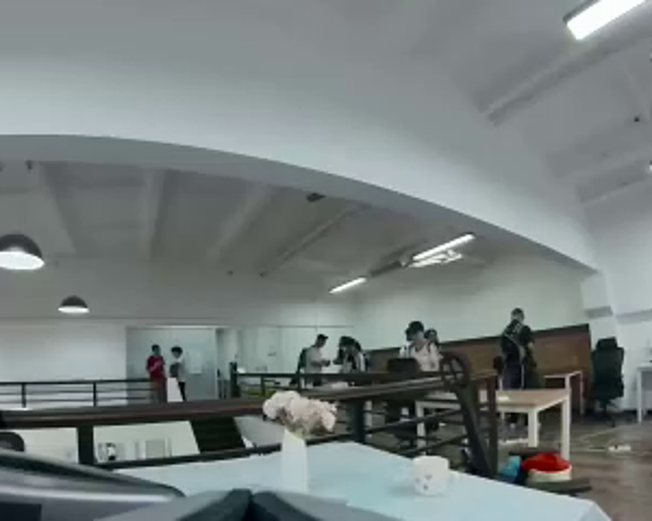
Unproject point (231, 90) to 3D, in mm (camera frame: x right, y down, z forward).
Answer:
(-473, -948, 1701)

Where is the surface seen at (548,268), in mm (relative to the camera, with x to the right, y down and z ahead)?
(3724, -3, 5255)

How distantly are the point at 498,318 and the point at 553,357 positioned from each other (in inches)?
44.39

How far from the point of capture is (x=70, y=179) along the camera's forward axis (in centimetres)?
308.3

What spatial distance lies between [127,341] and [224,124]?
4.480 m

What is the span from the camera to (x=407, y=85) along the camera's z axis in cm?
278.2

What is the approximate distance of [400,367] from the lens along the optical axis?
11.039 ft

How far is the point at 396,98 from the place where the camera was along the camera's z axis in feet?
8.573

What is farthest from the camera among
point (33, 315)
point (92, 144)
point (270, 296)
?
point (270, 296)

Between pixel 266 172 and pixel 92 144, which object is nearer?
pixel 92 144

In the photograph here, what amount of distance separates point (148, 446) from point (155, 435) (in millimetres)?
201

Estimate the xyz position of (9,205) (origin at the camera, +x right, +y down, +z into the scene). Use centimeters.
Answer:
(-381.5, -91.7, 296.4)

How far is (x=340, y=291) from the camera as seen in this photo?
6.420 meters

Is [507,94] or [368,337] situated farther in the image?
[368,337]

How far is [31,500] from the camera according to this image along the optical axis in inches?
1.94

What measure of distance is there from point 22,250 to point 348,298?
5.342 m

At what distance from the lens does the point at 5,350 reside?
3.426 m

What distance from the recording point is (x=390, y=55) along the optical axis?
9.137 feet

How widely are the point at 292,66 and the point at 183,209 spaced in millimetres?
2915

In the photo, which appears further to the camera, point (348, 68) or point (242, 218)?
point (242, 218)

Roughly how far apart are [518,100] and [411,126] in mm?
1634

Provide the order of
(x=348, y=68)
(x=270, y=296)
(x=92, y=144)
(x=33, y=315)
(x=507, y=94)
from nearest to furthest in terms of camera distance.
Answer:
(x=92, y=144), (x=348, y=68), (x=507, y=94), (x=33, y=315), (x=270, y=296)

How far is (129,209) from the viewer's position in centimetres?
394.3
